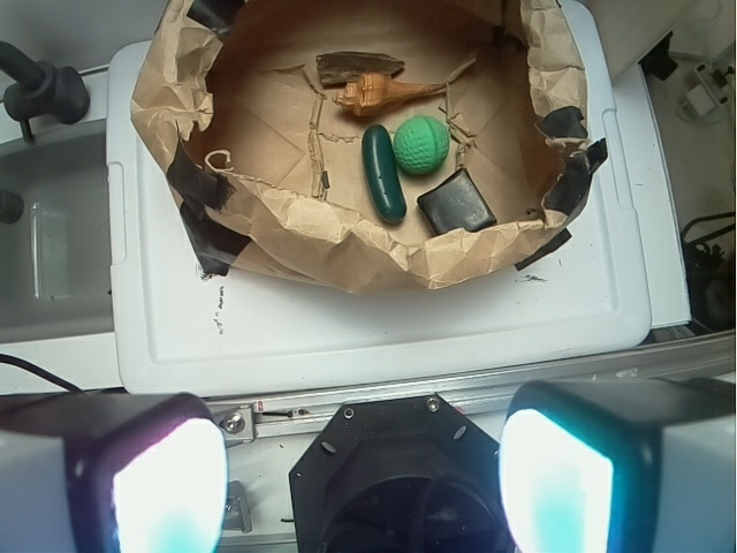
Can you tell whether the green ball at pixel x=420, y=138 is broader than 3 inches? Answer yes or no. No.
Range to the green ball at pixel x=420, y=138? 0.279 meters.
